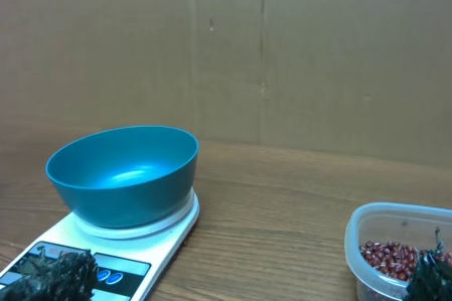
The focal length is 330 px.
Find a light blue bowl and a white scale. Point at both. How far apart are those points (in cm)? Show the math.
Light blue bowl: at (122, 172), depth: about 44.7 cm
White scale: at (133, 252), depth: about 34.2 cm
Difference across the image: about 9.4 cm
Depth difference = 44.7 - 34.2 = 10.5 cm
Distance = sqrt(difference across the image^2 + depth difference^2) = sqrt(9.4^2 + 10.5^2) = 14.1 cm
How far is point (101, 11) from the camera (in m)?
0.648
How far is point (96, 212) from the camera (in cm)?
32.8
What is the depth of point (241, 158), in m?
0.605
